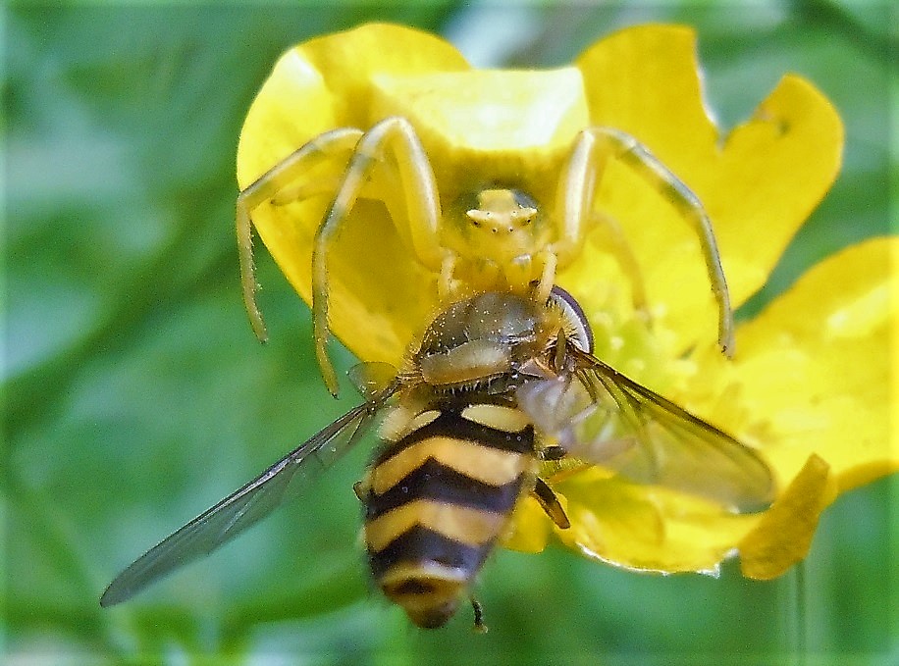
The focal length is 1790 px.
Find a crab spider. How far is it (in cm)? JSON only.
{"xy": [484, 223], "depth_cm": 4.9}
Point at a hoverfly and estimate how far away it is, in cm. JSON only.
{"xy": [479, 448], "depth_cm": 4.2}
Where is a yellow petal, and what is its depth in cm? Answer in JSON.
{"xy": [367, 232], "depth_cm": 5.2}
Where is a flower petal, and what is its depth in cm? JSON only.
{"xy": [713, 170], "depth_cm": 5.6}
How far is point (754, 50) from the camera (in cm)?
6.8
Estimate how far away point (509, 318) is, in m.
0.044
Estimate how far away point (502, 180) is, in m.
0.050
